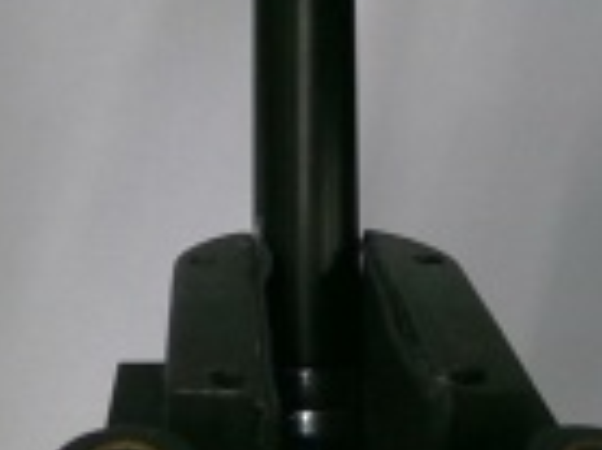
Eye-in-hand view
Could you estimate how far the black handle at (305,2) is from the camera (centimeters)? Maybe 9.2 centimeters.
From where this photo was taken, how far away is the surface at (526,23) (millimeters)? Estimated at 236 millimeters.
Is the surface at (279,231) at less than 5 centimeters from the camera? No.
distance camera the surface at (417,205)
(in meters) The camera is 0.220 meters from the surface at (417,205).
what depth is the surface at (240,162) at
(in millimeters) I'd say 216 millimeters.
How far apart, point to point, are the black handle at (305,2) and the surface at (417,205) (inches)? Roughly 5.2 inches.
